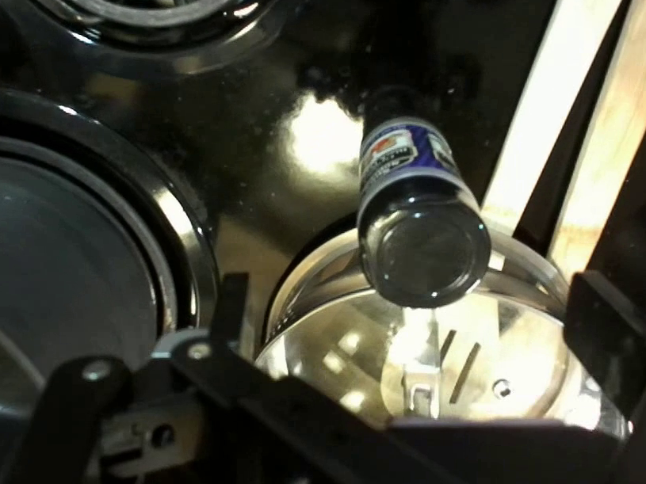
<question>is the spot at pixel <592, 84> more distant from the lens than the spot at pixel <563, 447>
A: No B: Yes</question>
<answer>B: Yes</answer>
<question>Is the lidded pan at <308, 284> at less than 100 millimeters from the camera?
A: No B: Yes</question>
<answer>A: No</answer>
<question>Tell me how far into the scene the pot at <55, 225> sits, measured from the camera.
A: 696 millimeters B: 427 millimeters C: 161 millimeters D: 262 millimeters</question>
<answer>D: 262 millimeters</answer>
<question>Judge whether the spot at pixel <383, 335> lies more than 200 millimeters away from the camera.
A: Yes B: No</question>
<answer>A: Yes</answer>
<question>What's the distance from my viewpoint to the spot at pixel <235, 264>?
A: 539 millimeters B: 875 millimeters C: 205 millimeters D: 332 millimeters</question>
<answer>D: 332 millimeters</answer>
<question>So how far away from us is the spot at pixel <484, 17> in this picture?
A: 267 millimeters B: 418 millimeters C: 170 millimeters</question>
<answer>A: 267 millimeters</answer>
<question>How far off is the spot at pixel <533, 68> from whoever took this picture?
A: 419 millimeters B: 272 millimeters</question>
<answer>B: 272 millimeters</answer>
